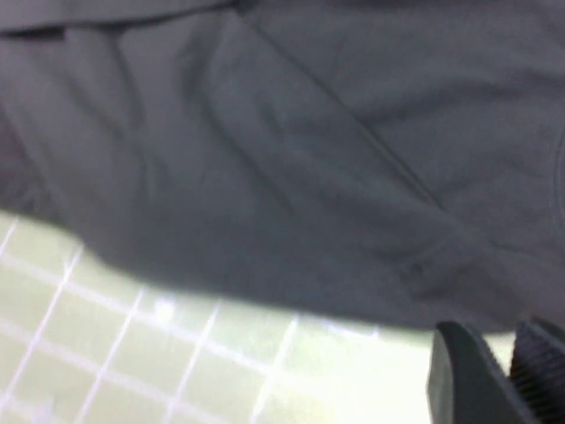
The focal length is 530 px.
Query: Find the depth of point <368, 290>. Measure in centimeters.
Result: 32.3 centimeters
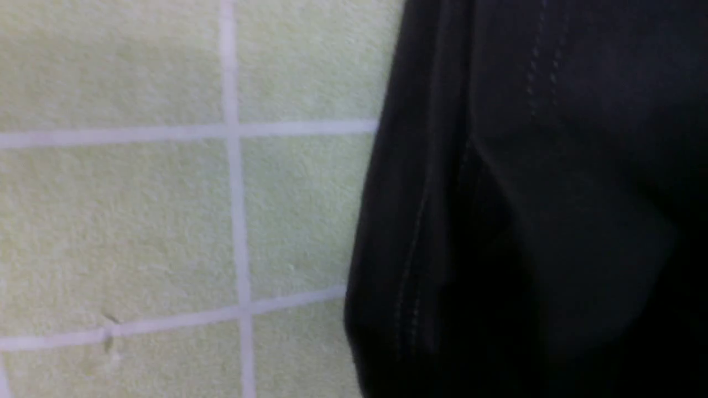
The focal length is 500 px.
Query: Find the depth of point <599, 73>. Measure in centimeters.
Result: 10.8 centimeters
